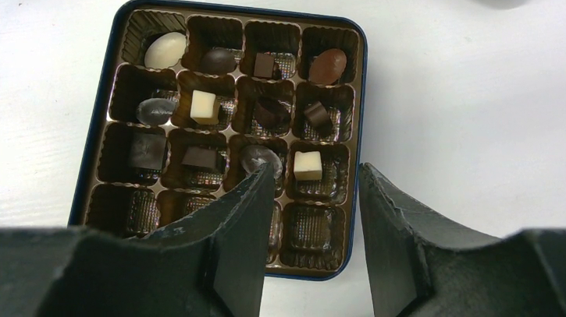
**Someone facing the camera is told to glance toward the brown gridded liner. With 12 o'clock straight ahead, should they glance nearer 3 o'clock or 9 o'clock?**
3 o'clock

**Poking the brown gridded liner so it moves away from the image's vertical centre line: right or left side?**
right

